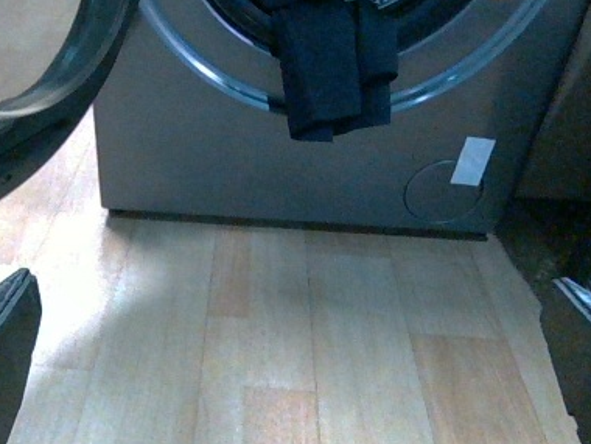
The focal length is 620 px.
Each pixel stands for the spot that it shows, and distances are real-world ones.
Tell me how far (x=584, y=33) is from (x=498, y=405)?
1.619ft

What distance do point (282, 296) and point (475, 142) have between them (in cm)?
37.4

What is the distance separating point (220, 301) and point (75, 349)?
208 mm

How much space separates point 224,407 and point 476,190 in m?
0.54

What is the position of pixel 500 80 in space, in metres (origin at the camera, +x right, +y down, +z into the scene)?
(0.285, -0.200, 0.894)

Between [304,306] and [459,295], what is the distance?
0.24 meters

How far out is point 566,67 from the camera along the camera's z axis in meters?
0.88

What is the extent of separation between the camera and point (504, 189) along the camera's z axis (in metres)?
1.04

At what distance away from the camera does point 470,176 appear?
1.01 meters

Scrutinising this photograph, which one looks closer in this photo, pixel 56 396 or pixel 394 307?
pixel 56 396

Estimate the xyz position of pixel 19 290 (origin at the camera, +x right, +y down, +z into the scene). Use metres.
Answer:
(-0.041, 0.010, 0.089)

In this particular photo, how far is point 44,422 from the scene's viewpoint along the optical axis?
700mm

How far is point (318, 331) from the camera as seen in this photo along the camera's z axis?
2.857 ft

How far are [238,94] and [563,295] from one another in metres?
0.78

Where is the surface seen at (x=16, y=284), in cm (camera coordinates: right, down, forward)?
(-4.2, 1.0, 9.1)

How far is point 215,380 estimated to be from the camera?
0.78 metres

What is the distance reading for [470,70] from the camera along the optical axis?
830mm

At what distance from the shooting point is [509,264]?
105.4 centimetres

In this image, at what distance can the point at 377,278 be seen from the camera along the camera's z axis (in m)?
0.97
